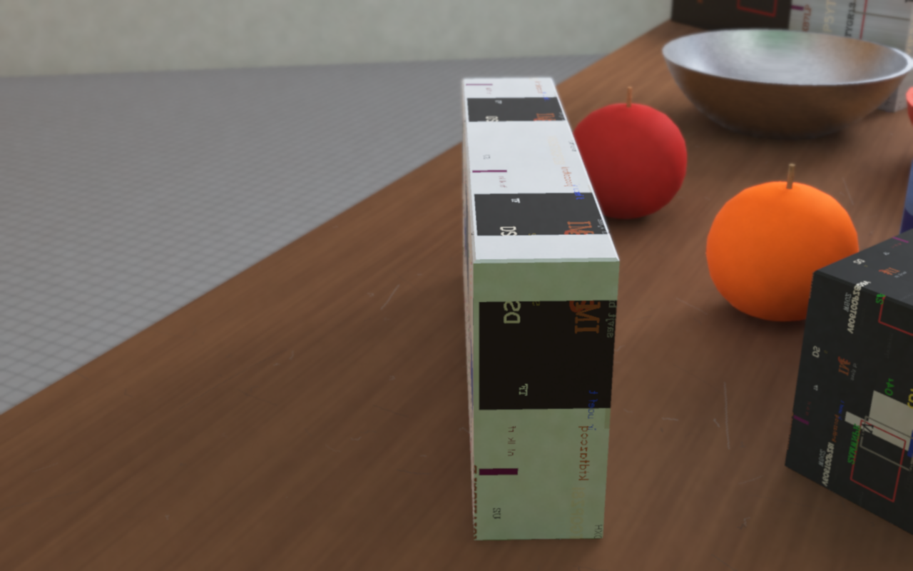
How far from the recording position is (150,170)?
8.583 ft

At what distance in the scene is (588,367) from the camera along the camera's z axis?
0.297 meters

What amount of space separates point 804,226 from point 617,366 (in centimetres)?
9.3

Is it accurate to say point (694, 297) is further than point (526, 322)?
Yes

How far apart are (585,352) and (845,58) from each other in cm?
53.5

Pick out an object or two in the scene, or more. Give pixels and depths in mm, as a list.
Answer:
- bowl [784, 64]: 762 mm

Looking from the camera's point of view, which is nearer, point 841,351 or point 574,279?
point 574,279

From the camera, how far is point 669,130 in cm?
53.7

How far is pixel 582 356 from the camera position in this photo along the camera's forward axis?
11.64 inches

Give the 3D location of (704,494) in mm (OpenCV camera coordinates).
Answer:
(80, 68, 343)

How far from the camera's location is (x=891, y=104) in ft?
2.421

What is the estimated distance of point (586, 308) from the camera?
11.39 inches

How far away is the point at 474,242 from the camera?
294mm

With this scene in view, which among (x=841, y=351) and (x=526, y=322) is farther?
(x=841, y=351)

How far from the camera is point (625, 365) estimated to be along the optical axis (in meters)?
0.420

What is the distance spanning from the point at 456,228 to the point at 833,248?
20.0 centimetres

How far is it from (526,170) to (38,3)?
346.6 cm

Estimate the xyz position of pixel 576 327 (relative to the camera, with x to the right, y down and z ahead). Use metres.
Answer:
(0.033, 0.012, 0.292)
